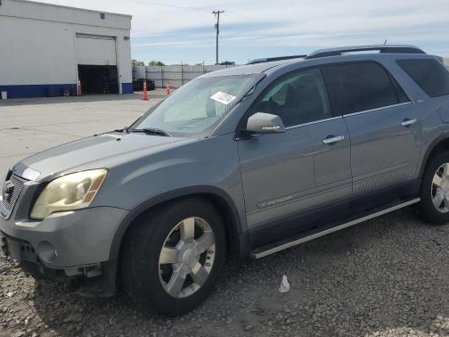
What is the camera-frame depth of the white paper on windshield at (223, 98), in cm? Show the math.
Edge pixels: (210, 98), (236, 96)
Actual span across the view ≈ 21.1 cm
Span in the image = √((236 − 210)² + (98 − 96)²) = 26 px
Focal length ≈ 460 px
Depth = focal length × actual span / span in the image = 460 × 21.1 / 26 = 373.3 cm
